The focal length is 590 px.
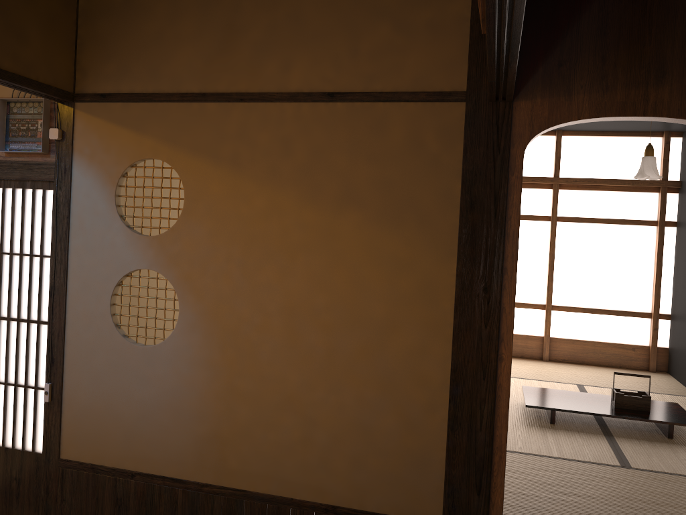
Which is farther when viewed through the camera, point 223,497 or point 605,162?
point 605,162

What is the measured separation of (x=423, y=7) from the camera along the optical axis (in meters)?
2.83

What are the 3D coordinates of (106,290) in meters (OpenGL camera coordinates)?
(-1.30, -0.28, -3.27)

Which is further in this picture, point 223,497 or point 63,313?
point 63,313

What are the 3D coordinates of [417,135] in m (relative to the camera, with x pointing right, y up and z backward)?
(0.35, 0.50, -2.84)

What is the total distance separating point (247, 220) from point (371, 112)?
83 centimetres

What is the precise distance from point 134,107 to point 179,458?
1.90 m

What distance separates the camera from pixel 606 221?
655 cm

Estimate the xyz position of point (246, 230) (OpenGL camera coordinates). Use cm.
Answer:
(-50, 5, -306)

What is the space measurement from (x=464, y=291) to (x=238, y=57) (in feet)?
5.40

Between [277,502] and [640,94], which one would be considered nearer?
[640,94]

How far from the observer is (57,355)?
3347mm

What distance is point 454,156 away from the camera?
2.80m

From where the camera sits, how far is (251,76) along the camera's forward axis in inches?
120

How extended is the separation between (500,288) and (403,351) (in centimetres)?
55

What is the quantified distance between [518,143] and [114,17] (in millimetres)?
2258

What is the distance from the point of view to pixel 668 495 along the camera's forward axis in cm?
328

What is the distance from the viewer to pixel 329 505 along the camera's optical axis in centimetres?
296

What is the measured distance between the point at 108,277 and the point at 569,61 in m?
2.59

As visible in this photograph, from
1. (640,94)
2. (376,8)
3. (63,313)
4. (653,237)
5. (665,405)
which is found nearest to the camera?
(640,94)

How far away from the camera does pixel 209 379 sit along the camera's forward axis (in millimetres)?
3124

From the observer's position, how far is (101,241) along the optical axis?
328 cm

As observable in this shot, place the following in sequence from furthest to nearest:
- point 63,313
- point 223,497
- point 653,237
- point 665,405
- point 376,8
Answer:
point 653,237, point 665,405, point 63,313, point 223,497, point 376,8
